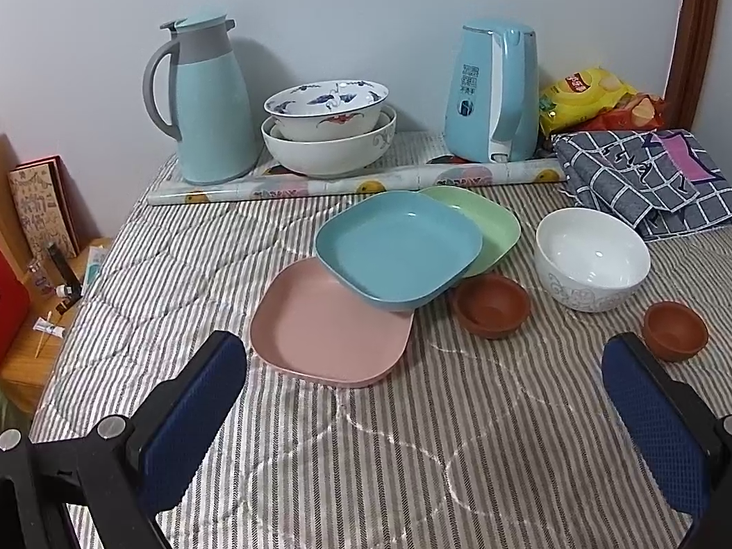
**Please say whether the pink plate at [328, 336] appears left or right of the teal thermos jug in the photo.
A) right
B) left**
A)

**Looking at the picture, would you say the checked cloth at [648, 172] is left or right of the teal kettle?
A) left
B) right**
B)

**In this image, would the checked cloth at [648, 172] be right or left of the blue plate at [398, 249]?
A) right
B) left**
A)

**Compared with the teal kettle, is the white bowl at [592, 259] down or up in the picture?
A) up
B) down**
B)

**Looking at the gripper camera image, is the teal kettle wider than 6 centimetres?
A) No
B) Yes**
B)

